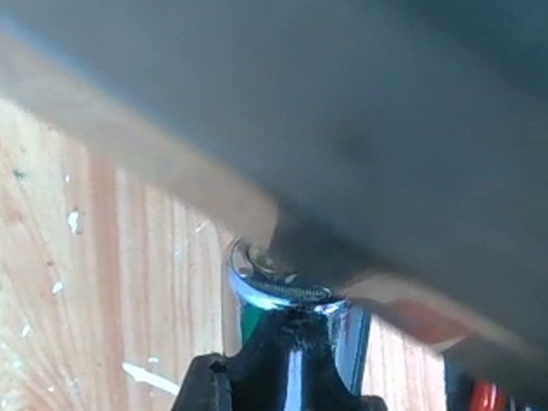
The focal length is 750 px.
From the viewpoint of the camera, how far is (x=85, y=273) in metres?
0.285

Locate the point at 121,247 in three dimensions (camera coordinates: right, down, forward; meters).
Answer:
(-0.057, 0.016, 0.284)

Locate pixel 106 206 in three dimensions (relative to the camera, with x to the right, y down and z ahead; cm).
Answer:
(-6.2, 0.1, 28.3)

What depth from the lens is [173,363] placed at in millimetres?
287

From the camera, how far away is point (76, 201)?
28.3 cm

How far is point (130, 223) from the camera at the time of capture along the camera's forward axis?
28.3 centimetres

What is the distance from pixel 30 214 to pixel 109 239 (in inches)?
1.21

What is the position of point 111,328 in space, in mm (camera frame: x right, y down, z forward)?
(-62, 48, 286)

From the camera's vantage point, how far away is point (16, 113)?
281mm

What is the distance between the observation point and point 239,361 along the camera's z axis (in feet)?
0.387

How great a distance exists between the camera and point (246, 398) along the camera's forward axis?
117mm

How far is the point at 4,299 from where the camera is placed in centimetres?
28.6

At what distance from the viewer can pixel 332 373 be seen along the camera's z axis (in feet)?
0.391

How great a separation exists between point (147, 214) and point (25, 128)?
5.4cm
